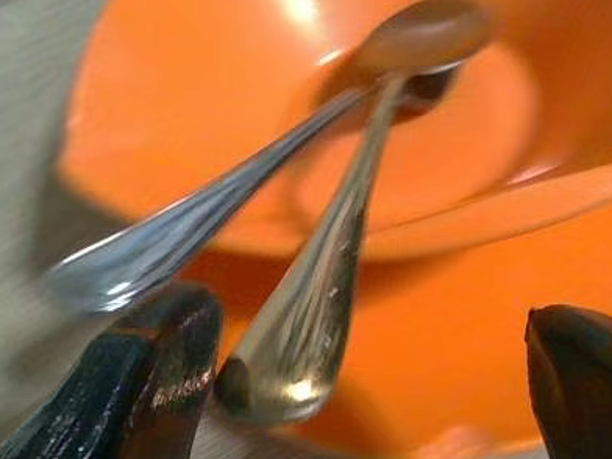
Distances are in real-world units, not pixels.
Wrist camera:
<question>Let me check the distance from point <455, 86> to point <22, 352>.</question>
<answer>It's about 16.9 cm.</answer>
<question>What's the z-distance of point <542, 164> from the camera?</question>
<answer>The camera is 18.8 cm from point <542, 164>.</answer>
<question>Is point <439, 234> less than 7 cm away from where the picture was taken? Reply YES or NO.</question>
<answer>NO</answer>
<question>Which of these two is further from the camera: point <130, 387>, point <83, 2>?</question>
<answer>Point <83, 2>, I'd say.</answer>
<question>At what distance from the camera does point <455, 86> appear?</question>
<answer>Point <455, 86> sits about 21.4 cm away.</answer>
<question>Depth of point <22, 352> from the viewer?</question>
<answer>20.6 cm from the camera.</answer>
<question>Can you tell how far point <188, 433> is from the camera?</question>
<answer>8.9 cm from the camera.</answer>
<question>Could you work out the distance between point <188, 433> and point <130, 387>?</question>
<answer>I'd say 2.4 cm.</answer>
